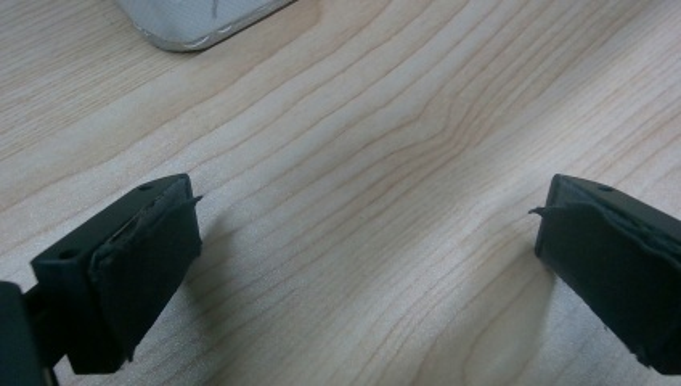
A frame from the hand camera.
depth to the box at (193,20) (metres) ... 0.117
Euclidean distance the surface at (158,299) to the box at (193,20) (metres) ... 0.094
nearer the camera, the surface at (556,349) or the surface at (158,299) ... surface at (158,299)
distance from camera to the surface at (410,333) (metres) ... 0.094
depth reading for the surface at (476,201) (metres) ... 0.108
